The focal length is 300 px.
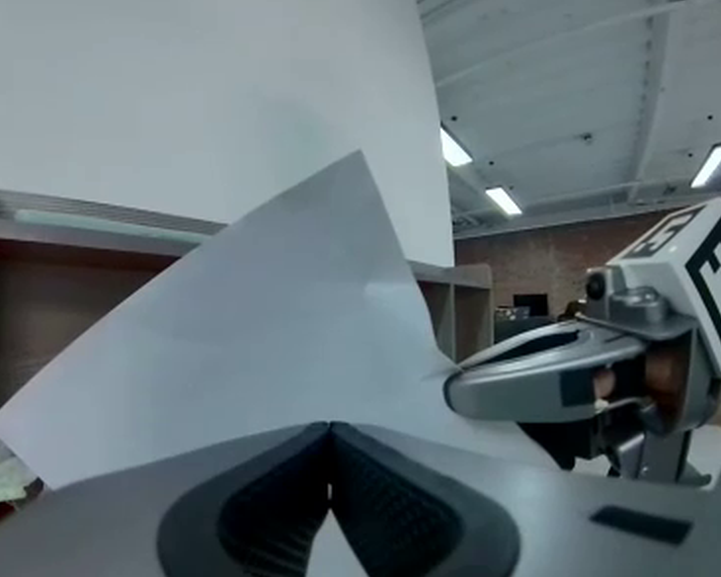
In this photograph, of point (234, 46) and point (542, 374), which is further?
point (234, 46)

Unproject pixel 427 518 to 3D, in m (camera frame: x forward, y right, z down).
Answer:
(0.059, 0.017, 0.053)

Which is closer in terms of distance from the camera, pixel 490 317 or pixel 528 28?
pixel 490 317

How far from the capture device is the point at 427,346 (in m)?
0.160

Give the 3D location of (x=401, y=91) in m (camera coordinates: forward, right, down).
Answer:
(0.724, 0.123, -0.536)

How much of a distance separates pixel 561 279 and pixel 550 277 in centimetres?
20.3

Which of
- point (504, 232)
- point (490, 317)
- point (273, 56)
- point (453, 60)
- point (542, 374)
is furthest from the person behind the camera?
point (504, 232)

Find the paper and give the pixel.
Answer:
(251, 329)

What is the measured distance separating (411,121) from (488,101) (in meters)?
2.133

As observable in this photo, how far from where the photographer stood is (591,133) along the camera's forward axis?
8.346 feet

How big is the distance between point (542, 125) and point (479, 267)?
111.12 inches

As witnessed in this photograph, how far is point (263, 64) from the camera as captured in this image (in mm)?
387

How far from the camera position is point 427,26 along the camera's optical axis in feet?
4.852

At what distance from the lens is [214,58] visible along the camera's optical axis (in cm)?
32.2

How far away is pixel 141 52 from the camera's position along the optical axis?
0.245 metres

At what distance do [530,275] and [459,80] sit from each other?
3937 mm

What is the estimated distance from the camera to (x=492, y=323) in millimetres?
719

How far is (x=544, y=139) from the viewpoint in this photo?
2776 mm
